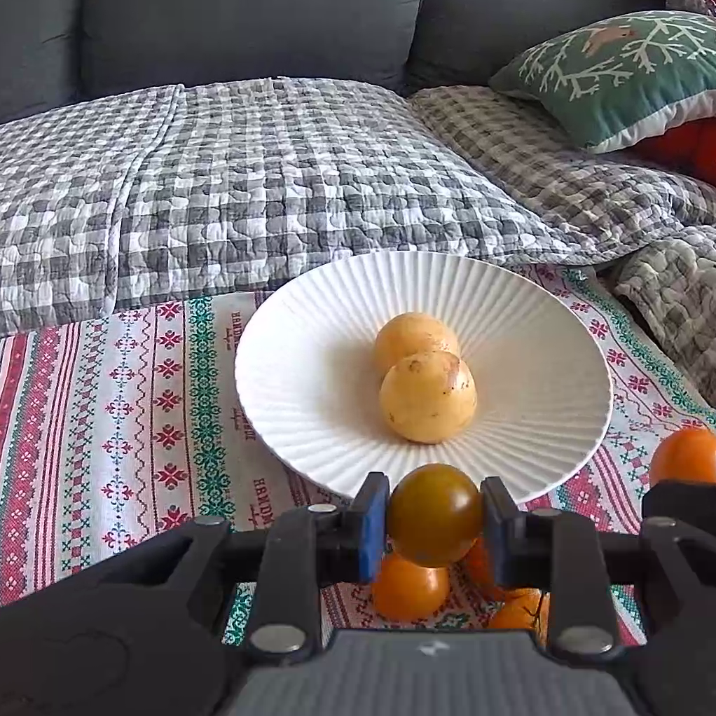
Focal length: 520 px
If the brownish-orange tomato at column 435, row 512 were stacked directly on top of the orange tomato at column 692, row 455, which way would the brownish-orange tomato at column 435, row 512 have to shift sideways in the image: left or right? Right.
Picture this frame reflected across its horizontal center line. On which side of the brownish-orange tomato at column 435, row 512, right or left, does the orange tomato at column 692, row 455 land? Right.
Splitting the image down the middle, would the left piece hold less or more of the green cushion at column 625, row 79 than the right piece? Less.
